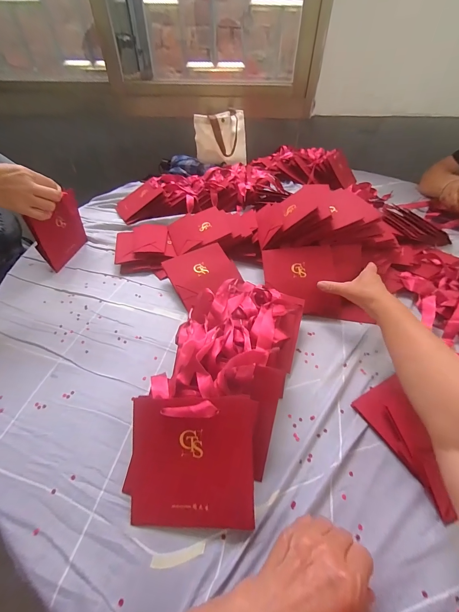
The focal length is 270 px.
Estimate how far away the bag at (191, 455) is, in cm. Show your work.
Edges: (190, 397), (190, 528)
Actual size ≈ 14.9 cm
Size in pixels = 528 − 397 = 131 px
Distance = focal length × actual size ÷ size in pixels = 270 × 14.9 ÷ 131 = 30.7 cm
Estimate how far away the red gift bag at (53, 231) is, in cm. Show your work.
Edges: (24, 216), (58, 271)
Actual size ≈ 14.8 cm
Size in pixels = √((58 − 24)² + (271 − 216)²) = 65 px
Distance = focal length × actual size ÷ size in pixels = 270 × 14.8 ÷ 65 = 61.5 cm
